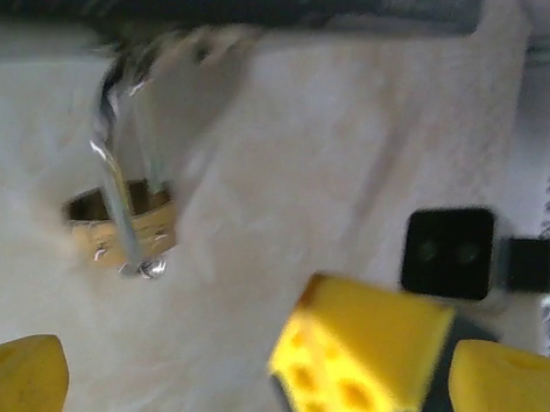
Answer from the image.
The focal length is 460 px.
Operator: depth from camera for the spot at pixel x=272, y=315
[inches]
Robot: Close to 8.9 in.
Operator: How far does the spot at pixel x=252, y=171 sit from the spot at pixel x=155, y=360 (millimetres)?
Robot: Roughly 87 mm in a straight line.
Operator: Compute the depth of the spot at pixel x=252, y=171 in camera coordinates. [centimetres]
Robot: Roughly 20.3 cm.
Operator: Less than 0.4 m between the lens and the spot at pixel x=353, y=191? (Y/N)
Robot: Y
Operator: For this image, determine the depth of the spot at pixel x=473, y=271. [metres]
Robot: It's about 0.192 m away.
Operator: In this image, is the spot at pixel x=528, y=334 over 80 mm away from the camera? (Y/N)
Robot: Y
